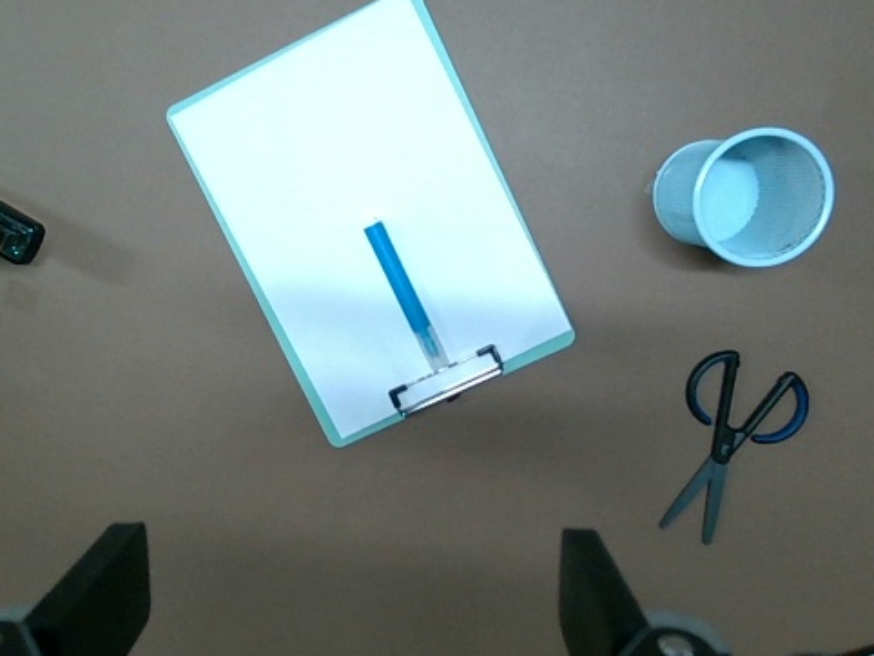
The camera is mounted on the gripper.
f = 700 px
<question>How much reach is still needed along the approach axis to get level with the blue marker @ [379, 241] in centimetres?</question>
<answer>Along where the gripper points, the separation between its tips and the blue marker @ [379, 241] is 39.9 centimeters.</answer>
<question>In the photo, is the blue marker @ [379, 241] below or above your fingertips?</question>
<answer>In the photo, the blue marker @ [379, 241] is above the fingertips.</answer>
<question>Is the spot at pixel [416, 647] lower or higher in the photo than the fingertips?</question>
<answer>In the photo, the spot at pixel [416, 647] appears lower than the fingertips.</answer>
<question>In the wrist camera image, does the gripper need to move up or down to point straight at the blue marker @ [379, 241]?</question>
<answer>To point right at the blue marker @ [379, 241], the image-frame shift for the gripper is up.</answer>
